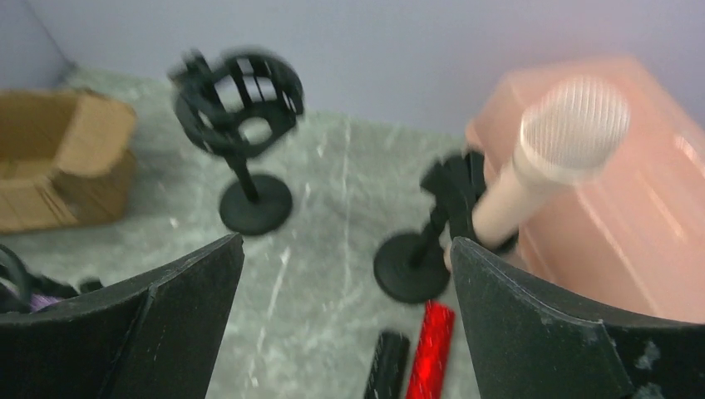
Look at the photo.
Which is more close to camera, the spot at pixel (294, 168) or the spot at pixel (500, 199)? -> the spot at pixel (500, 199)
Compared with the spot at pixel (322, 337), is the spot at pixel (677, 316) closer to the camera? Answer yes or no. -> yes
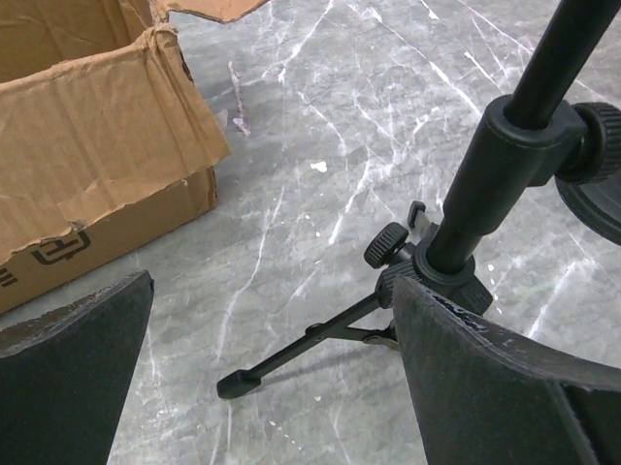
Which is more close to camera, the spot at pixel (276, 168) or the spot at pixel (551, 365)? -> the spot at pixel (551, 365)
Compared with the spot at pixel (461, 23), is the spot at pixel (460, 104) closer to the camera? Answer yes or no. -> yes
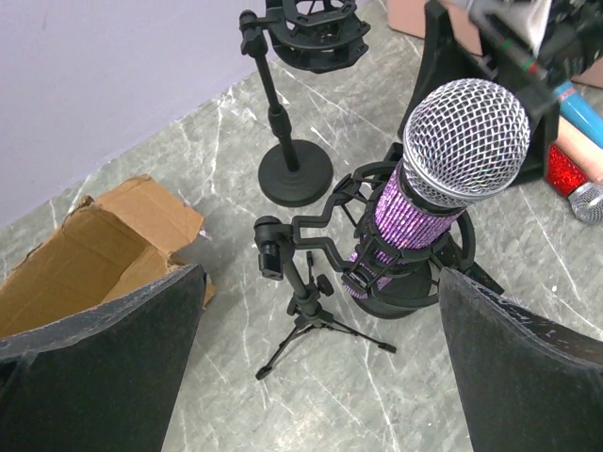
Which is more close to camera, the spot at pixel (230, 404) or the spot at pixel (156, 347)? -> the spot at pixel (156, 347)
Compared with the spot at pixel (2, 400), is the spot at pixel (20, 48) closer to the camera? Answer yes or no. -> no
